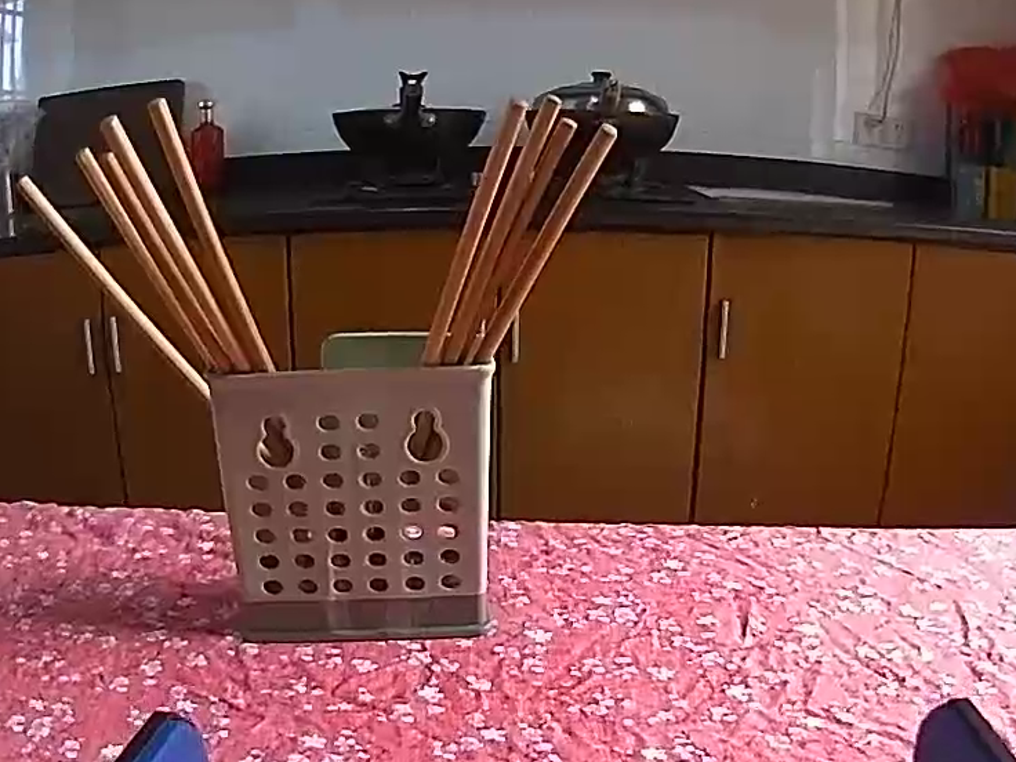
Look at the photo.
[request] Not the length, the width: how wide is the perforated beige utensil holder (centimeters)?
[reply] 12.7
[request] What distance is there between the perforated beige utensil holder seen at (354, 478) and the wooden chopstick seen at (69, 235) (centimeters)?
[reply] 17.7
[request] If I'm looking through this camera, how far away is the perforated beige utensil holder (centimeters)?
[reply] 39.3
